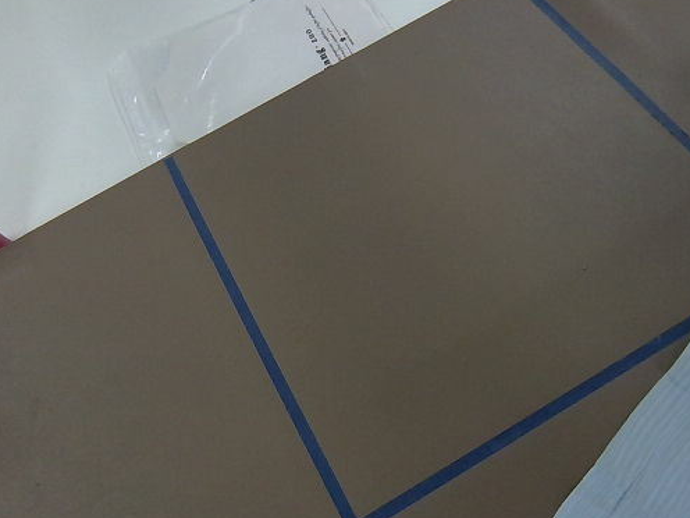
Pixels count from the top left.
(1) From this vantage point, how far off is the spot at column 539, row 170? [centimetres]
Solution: Around 56.5 cm.
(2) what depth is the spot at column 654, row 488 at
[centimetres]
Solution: The spot at column 654, row 488 sits about 43.3 cm away.
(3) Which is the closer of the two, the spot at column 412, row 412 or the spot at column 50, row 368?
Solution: The closer one is the spot at column 412, row 412.
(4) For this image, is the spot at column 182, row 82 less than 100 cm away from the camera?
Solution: Yes.
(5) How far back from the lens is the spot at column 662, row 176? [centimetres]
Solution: 54.0 cm or so.
